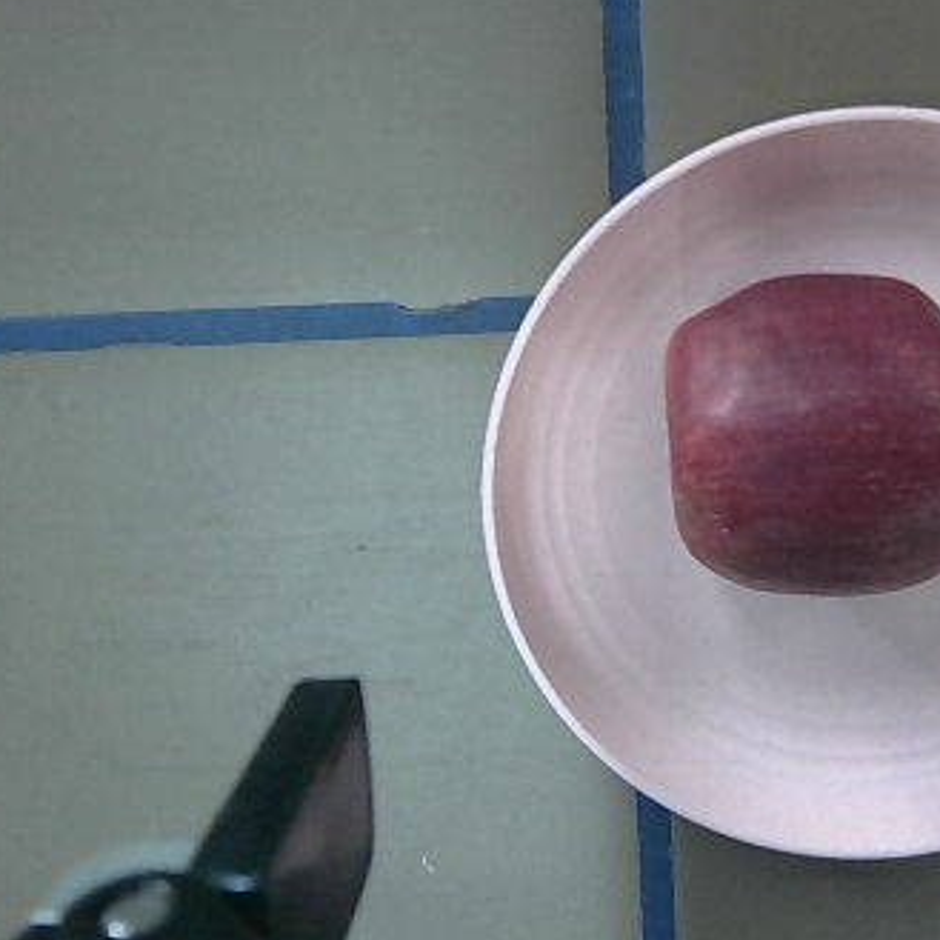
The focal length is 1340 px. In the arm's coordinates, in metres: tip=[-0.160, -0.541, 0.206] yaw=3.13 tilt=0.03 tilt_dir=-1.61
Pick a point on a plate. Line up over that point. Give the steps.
Plate: at (915, 721)
Going straight down, the gripper lands at: (736, 466)
Gap right in the picture ≈ 0.050 m
Gap up in the picture ≈ -0.091 m
Picture right, in the arm's axes = (cos(yaw), sin(yaw)) = (cos(3.13), sin(3.13)) = (-1.000, 0.012)
Picture up, in the arm's axes = (-sin(yaw), cos(yaw)) = (-0.012, -1.000)
Move = gap right × picture right + gap up × picture up = 0.050 × (-1.000, 0.012) + (-0.091) × (-0.012, -1.000) = (-0.049, 0.092) m
Goal = tip + move = (-0.160, -0.541) + (-0.049, 0.092) = (-0.209, -0.449) m
Distance to move = √((-0.049)² + 0.092²) = 0.104 m
Lined up before the move (within 0.02 m)? 0.104 ≥ 0.02, so no
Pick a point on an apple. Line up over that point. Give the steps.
Apple: at (812, 387)
Going straight down, the gripper lands at: (736, 466)
Gap right in the picture ≈ 0.016 m
Gap up in the picture ≈ 0.016 m
Picture right, in the arm's axes = (cos(yaw), sin(yaw)) = (cos(3.13), sin(3.13)) = (-1.000, 0.012)
Picture up, in the arm's axes = (-sin(yaw), cos(yaw)) = (-0.012, -1.000)
Move = gap right × picture right + gap up × picture up = 0.016 × (-1.000, 0.012) + 0.016 × (-0.012, -1.000) = (-0.016, -0.016) m
Goal = tip + move = (-0.160, -0.541) + (-0.016, -0.016) = (-0.176, -0.557) m
Distance to move = √((-0.016)² + (-0.016)²) = 0.023 m
Lined up before the move (within 0.02 m)? 0.023 ≥ 0.02, so no
